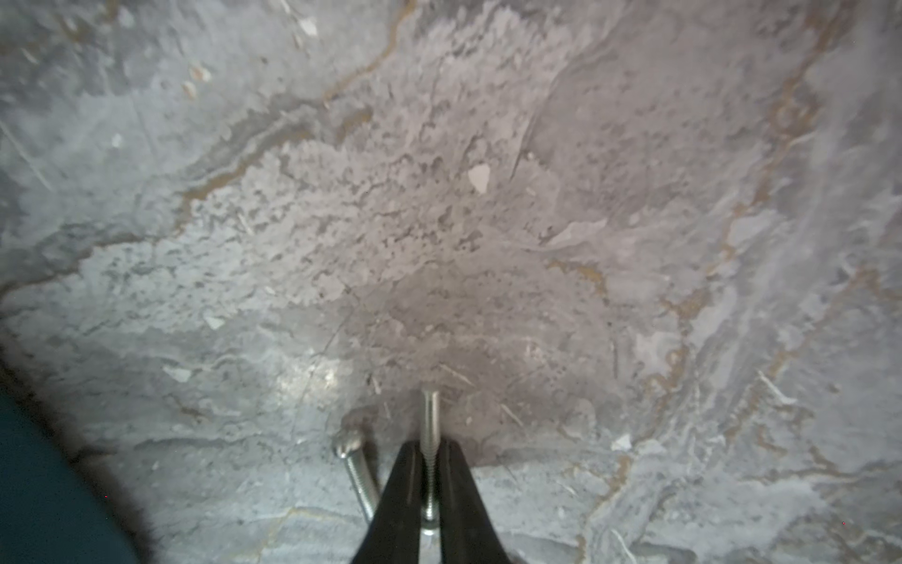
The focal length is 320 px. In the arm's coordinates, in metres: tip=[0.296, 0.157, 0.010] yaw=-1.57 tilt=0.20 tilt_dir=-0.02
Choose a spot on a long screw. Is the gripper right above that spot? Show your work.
Long screw: pixel (430, 431)
Going straight down, the gripper lands at: (435, 452)
Error right in the image ≈ -0.002 m
Error up in the image ≈ 0.010 m
Image right, in the arm's axes = (cos(yaw), sin(yaw)) = (cos(-1.57), sin(-1.57)) = (0.001, -1.000)
Image up, in the arm's axes = (-sin(yaw), cos(yaw)) = (1.000, 0.001)
Move = error right × image right + error up × image up = -0.002 × (0.001, -1.000) + 0.010 × (1.000, 0.001) = (0.010, 0.002) m
Target = tip + move = (0.296, 0.157) + (0.010, 0.002) = (0.306, 0.159) m
Length of the move = √(0.010² + 0.002²) = 0.010 m
Lined up (within 0.02 m)? 0.010 < 0.02, so yes
